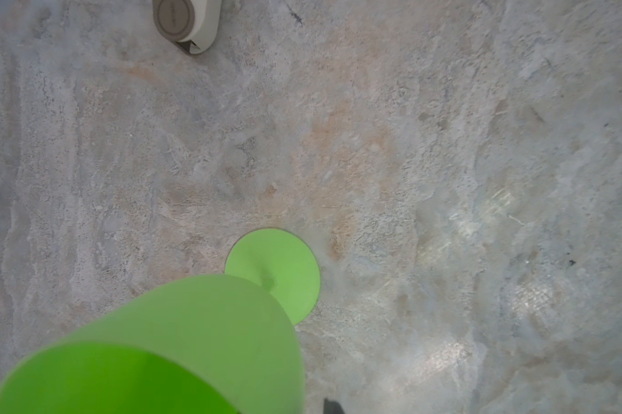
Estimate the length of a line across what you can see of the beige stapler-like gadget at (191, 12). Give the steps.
Physical size ≈ 4.0 cm
Edges: (153, 12), (219, 12)
Size in pixels = 219 - 153 = 66 px
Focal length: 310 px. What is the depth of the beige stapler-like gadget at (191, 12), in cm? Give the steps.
Distance = focal length · physical size / size in pixels = 310 · 4.0 / 66 = 18.8 cm
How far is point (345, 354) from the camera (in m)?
0.239
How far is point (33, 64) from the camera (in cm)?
23.4
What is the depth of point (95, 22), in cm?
22.0
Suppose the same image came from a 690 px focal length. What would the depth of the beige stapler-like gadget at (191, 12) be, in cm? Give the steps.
Distance = focal length · physical size / size in pixels = 690 · 4.0 / 66 = 41.8 cm
